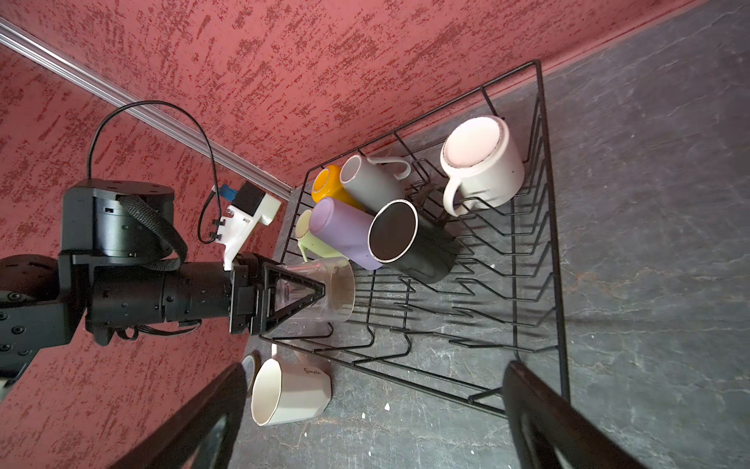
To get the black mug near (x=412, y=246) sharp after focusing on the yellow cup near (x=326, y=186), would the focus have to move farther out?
no

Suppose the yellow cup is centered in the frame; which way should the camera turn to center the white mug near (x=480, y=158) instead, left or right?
right

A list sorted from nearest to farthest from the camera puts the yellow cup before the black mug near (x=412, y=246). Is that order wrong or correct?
wrong

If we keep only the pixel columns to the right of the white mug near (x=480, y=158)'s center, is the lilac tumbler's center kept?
no

